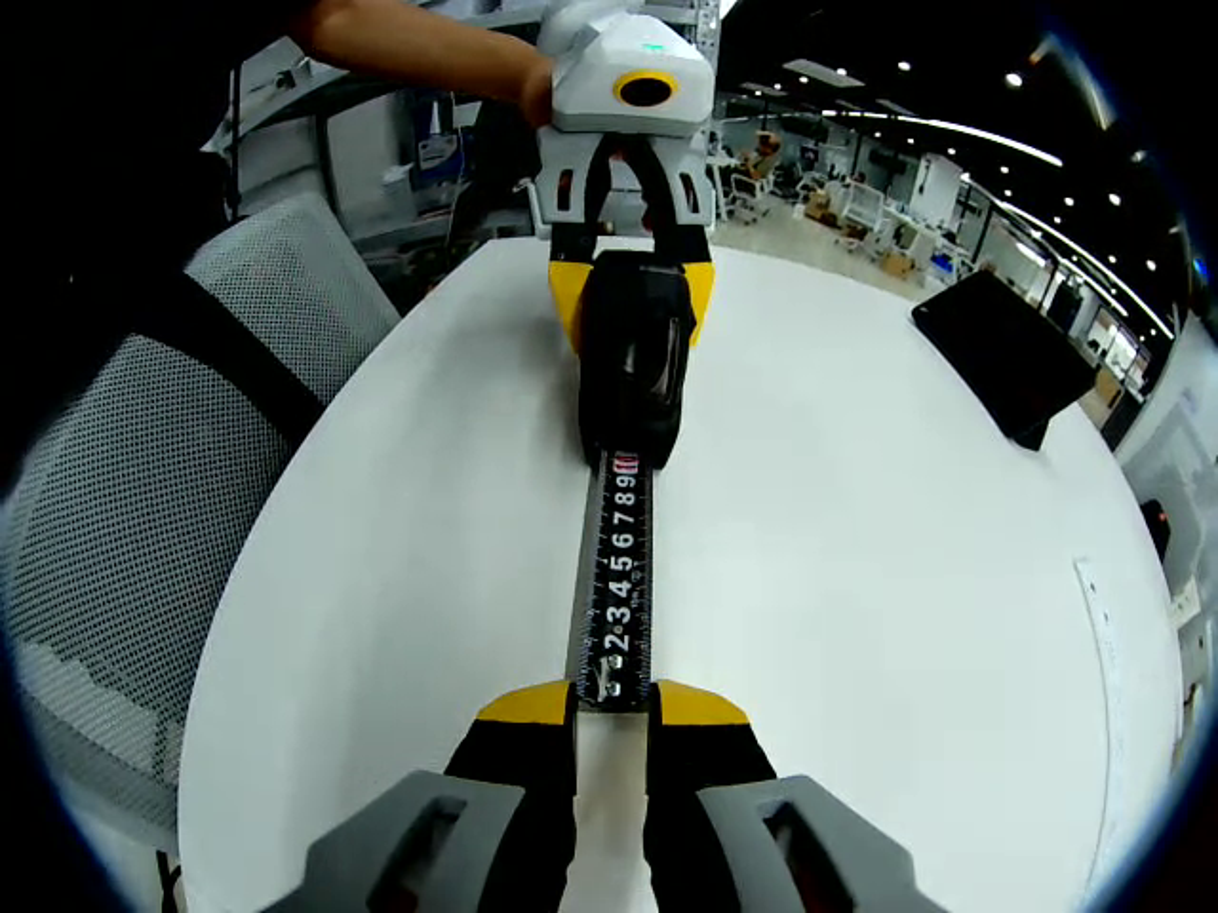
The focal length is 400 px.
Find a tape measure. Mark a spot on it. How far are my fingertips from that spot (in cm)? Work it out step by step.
Where the fingertips would meet: at (626, 666), depth: about 12.5 cm
Tape measure: at (615, 655), depth: about 12.0 cm
Ahead = object depth - fingertip depth = 12.0 - 12.5 = -0.5 cm
Right of the fingertips: about -0.4 cm
Down from the fingertips: about -0.7 cm
Straight-line distance = sqrt(ahead^2 + right^2 + down^2) = sqrt((-0.5)^2 + (-0.4)^2 + (-0.7)^2) = 0.9 cm
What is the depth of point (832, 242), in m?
2.980
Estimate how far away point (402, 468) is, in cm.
18.0
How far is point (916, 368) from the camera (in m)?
0.288
